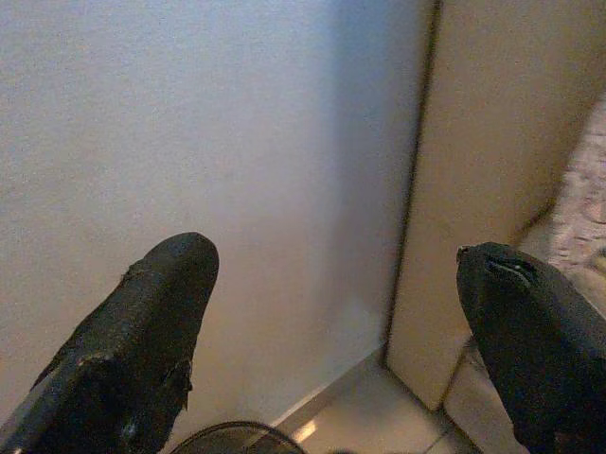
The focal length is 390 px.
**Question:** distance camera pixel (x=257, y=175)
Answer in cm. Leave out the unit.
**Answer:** 39.5

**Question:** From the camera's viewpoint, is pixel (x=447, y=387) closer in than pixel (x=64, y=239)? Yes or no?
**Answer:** no

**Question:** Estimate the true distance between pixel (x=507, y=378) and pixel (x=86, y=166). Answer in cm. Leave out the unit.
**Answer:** 30.0

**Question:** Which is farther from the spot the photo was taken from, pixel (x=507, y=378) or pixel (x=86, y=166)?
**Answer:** pixel (x=86, y=166)

